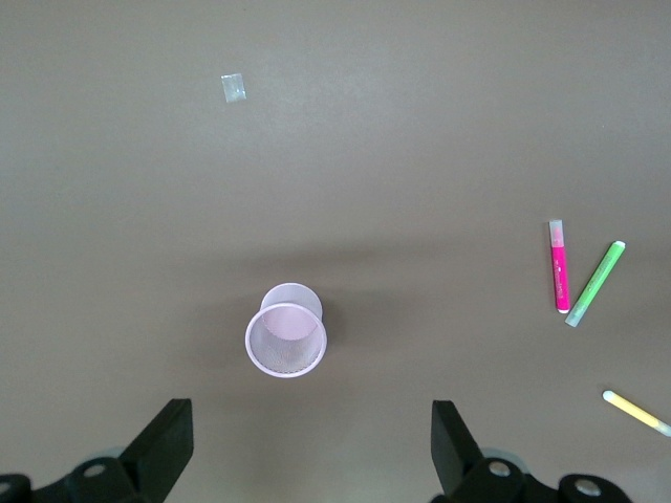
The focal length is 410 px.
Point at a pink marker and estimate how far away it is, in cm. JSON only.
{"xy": [559, 267], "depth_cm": 54.2}
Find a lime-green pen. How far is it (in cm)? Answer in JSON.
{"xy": [597, 285], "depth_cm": 54.0}
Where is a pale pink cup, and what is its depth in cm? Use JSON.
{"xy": [285, 336], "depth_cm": 53.7}
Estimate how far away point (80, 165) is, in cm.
49.1
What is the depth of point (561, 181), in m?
0.524
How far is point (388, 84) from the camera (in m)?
0.489
